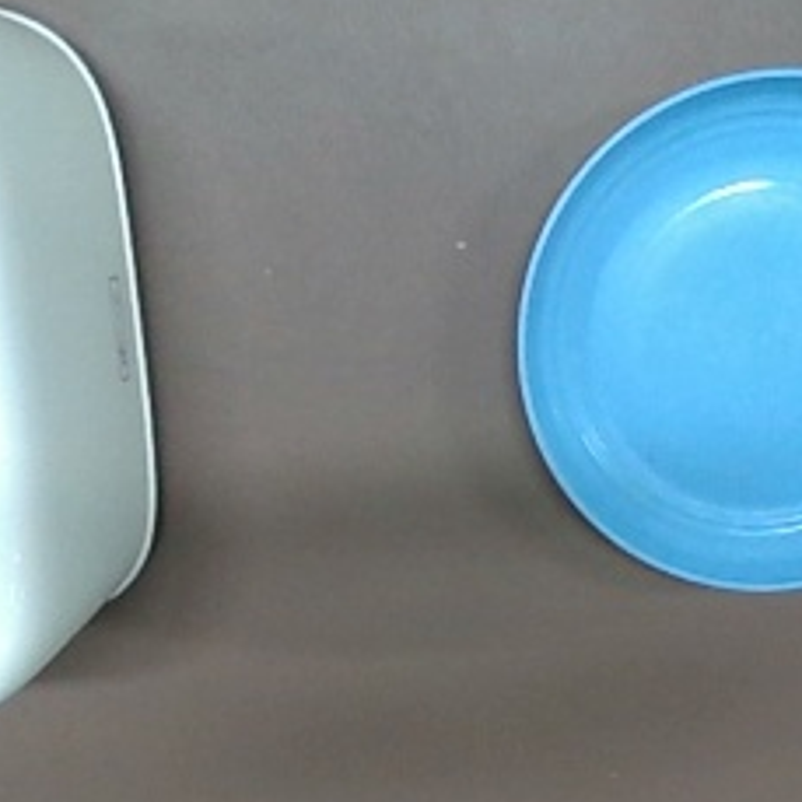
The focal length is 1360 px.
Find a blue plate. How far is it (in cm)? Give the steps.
Location: (779, 327)
Endpoints: (775, 71), (775, 590)
Size in the image = 590 − 71 = 519 px
True size ≈ 19.9 cm
Distance from the camera = focal length × true size ÷ size in the image = 1360 × 19.9 ÷ 519 = 52.1 cm
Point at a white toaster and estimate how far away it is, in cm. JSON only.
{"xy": [22, 344], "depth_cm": 39.5}
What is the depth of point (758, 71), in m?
0.491
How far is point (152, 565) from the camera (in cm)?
56.2
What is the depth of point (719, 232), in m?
0.524
